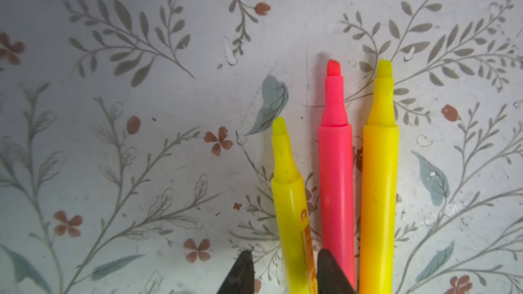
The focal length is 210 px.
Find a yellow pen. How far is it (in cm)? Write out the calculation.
Location: (290, 212)
Endpoints: (278, 228), (308, 223)
Size in pixels = √((308 - 278)² + (228 - 223)²) = 30 px
True size ≈ 1.4 cm
Depth = focal length · true size / size in pixels = 210 · 1.4 / 30 = 9.8 cm
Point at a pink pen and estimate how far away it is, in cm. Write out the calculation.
Location: (336, 183)
Endpoints: (319, 175), (353, 173)
Size in pixels = √((353 - 319)² + (175 - 173)²) = 34 px
True size ≈ 1.5 cm
Depth = focal length · true size / size in pixels = 210 · 1.5 / 34 = 9.3 cm
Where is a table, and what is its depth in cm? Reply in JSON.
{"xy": [132, 149], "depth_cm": 9.9}
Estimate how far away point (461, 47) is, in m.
0.099
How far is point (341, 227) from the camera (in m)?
0.100
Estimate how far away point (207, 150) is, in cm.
10.1
